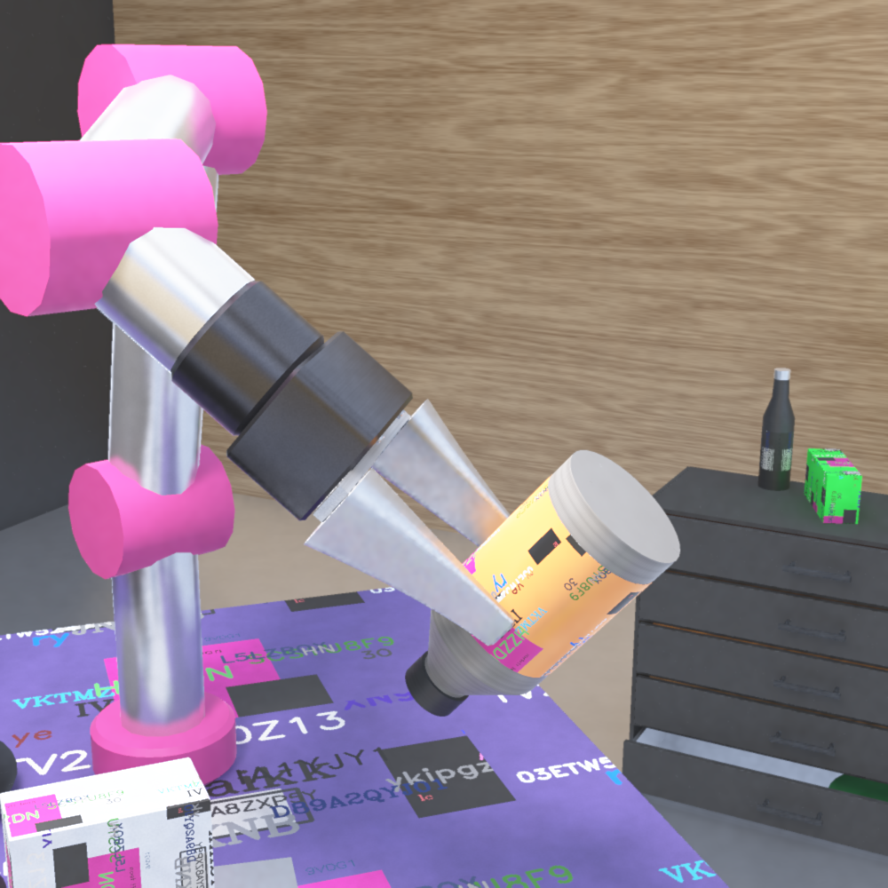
Depth comparison of the surface at (577, 269) and the bottle at (550, 582): the farther is the surface at (577, 269).
Depth comparison of the surface at (65, 436) and the surface at (205, 674): the farther is the surface at (65, 436).
Depth comparison of the surface at (43, 496) and the surface at (720, 603): the farther is the surface at (43, 496).
From the look of it, the surface at (14, 553) is 3.81 metres from the camera.
The camera is separated from the surface at (543, 467) by 3.81 metres.
